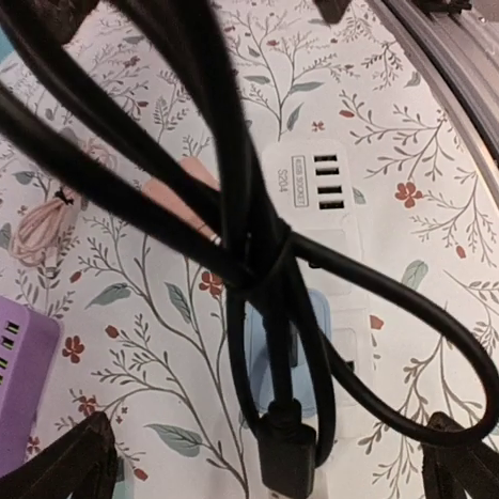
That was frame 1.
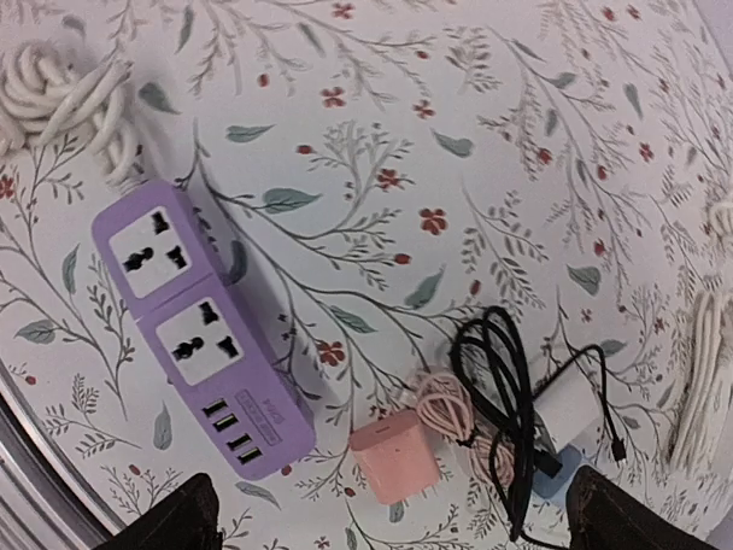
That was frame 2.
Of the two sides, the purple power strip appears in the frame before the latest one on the left.
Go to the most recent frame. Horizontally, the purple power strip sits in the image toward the left.
